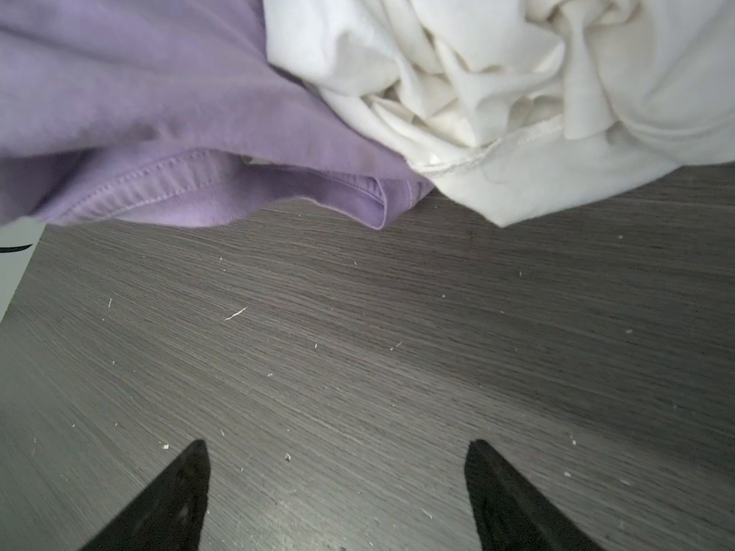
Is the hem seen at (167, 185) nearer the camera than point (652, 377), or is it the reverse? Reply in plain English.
Of the hem seen at (167, 185) and point (652, 377), the shallower in depth is the hem seen at (167, 185).
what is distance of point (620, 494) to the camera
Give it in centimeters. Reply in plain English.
Measured from the camera, point (620, 494) is 14.7 cm away.
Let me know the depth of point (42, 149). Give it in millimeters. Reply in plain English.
The camera sees point (42, 149) at a depth of 70 mm.
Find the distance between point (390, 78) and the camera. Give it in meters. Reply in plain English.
The range from the camera to point (390, 78) is 0.118 m.
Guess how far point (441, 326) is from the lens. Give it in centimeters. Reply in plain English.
The range from the camera to point (441, 326) is 19.3 cm.
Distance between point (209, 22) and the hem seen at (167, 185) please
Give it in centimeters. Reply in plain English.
The hem seen at (167, 185) lies at a distance from point (209, 22) of about 5.5 cm.
